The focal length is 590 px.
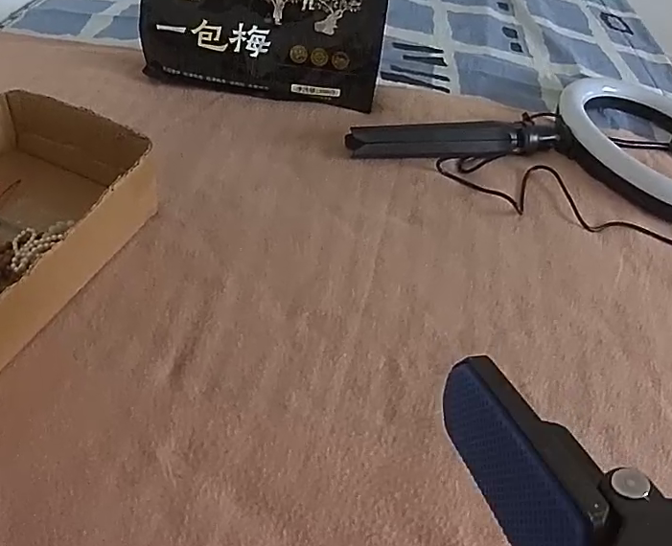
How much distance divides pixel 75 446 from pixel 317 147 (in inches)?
12.90

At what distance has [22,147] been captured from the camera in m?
0.45

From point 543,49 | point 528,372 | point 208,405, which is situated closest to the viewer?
point 208,405

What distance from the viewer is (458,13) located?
0.81 metres

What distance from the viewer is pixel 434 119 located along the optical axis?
1.828 feet

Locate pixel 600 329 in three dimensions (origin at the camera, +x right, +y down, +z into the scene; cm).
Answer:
(19.9, 4.7, 40.9)

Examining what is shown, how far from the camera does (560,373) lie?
1.241 feet

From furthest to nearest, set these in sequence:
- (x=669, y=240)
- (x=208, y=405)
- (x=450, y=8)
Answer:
(x=450, y=8) → (x=669, y=240) → (x=208, y=405)

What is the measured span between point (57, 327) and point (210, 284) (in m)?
0.11

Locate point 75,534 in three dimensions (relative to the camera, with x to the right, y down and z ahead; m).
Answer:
(-0.124, 0.140, 0.262)

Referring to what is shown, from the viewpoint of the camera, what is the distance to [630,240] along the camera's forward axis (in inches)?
18.96

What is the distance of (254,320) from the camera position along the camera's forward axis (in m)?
0.38

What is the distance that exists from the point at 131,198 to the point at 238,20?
9.26 inches

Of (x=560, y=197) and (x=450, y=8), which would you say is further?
(x=450, y=8)

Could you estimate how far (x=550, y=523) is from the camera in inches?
3.22

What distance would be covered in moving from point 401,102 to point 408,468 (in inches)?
14.88

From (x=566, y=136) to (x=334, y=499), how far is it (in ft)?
1.38

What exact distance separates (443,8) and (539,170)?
1.371 feet

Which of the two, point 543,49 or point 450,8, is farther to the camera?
point 450,8

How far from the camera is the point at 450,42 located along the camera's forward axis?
736mm

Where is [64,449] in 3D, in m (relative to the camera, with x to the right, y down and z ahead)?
(-0.143, 0.103, 0.292)

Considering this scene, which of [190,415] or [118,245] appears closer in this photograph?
[190,415]

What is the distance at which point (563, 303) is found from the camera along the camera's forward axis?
422mm
